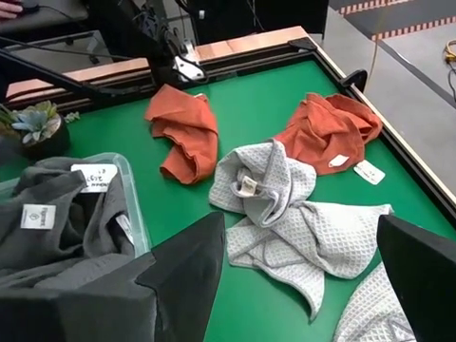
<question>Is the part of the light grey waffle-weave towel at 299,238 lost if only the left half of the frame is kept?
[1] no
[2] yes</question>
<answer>2</answer>
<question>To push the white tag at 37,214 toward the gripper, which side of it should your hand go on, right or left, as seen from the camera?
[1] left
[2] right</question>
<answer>1</answer>
